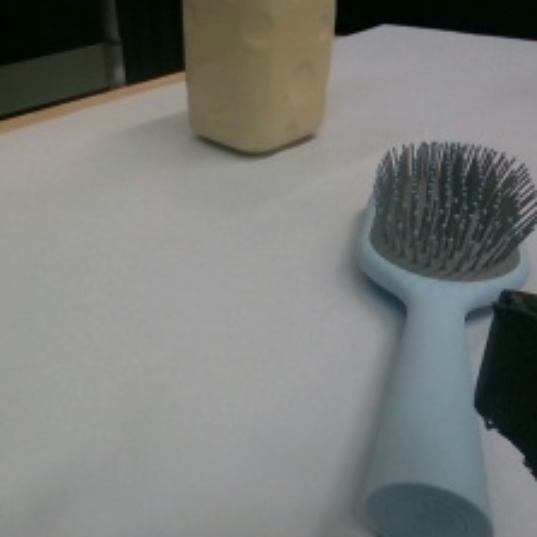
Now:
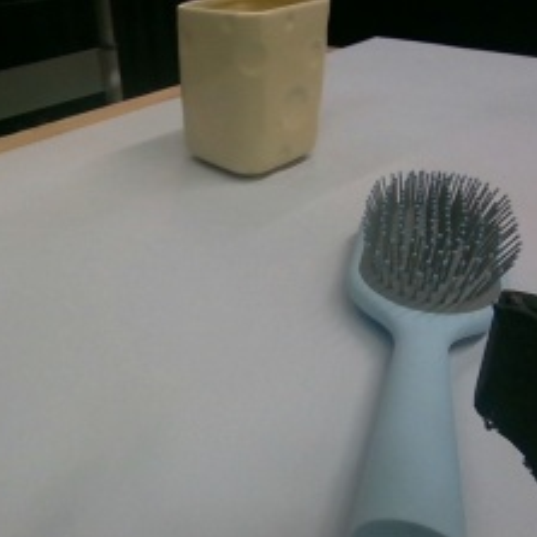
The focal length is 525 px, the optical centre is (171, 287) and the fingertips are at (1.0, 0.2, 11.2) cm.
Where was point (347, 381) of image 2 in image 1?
[357, 355]
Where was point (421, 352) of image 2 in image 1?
[435, 321]
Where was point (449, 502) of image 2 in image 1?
[468, 463]
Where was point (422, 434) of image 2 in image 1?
[439, 400]
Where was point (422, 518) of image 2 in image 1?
[440, 481]
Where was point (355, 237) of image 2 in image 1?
[365, 211]
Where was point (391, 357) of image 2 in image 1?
[403, 328]
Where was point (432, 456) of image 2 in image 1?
[450, 420]
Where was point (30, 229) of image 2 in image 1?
[30, 207]
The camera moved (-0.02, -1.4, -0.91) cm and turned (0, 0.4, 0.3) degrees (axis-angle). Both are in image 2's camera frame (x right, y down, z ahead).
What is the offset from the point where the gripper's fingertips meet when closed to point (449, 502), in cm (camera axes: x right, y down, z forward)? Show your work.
Match in image 1: (468, 463)
Lens distortion: small
Without the rotation = (468, 463) rotated by (0, -0.4, -0.3) degrees = (464, 461)
Shift in y = 461 − 502 = -41 px
Pixels from centre = 461 − 287 = 174 px
Depth = (focal length × move down − pixels from centre × move ahead) / shift = (525 × (-1.4) − 174 × (-0.91)) / (-41) = (-735 − (-158.34)) / (-41) = -576.66 / (-41) = 14.1 cm
Right of the camera = (x − centre x) × depth / focal length = (449 − 171) × 14.1 / 525 = 7.5 cm
Down from the camera = (y − centre y) × depth / focal length = (502 − 287) × 14.1 / 525 = 5.8 cm
From the fingertips = (right, down, depth) − fingertips = (7.5, 5.8, 14.1) − (1.0, 0.2, 11.2) = (6.5, 5.6, 2.9) cm
Is that point where the fingertips would close? no
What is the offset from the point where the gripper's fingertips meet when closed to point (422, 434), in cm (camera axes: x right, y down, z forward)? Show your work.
Match in image 1: (439, 400)
Lens distortion: small
Without the rotation = (439, 400) rotated by (0, -0.4, -0.3) degrees = (435, 398)
Shift in y = 398 − 434 = -36 px
Pixels from centre = 398 − 287 = 111 px
Depth = (focal length × move down − pixels from centre × move ahead) / shift = (525 × (-1.4) − 111 × (-0.91)) / (-36) = (-735 − (-101.01)) / (-36) = -633.99 / (-36) = 17.6 cm
Right of the camera = (x − centre x) × depth / focal length = (422 − 171) × 17.6 / 525 = 8.4 cm
Down from the camera = (y − centre y) × depth / focal length = (434 − 287) × 17.6 / 525 = 4.9 cm
From the fingertips = (right, down, depth) − fingertips = (8.4, 4.9, 17.6) − (1.0, 0.2, 11.2) = (7.4, 4.7, 6.4) cm
Is that point where the fingertips would close? no
